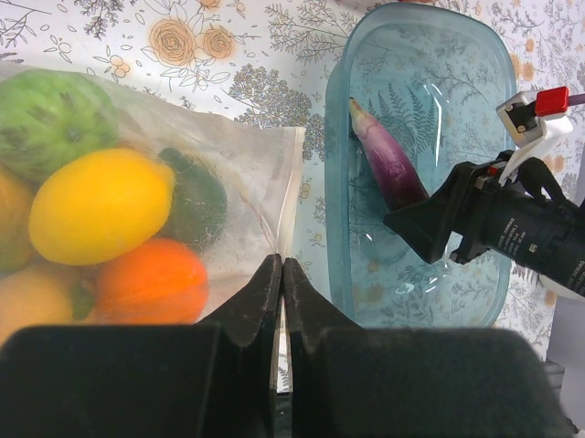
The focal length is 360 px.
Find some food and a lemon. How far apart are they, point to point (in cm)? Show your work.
Food: pixel (400, 186), depth ≈ 38.5 cm
Lemon: pixel (104, 203), depth ≈ 21.6 cm
Gap across the image ≈ 23.5 cm
Depth gap = 38.5 − 21.6 = 16.9 cm
Distance = √(gap across the image² + depth gap²) = √(23.5² + 16.9²) = 28.9 cm
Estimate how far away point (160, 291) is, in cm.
25.8
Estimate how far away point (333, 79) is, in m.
0.37
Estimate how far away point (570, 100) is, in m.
0.26
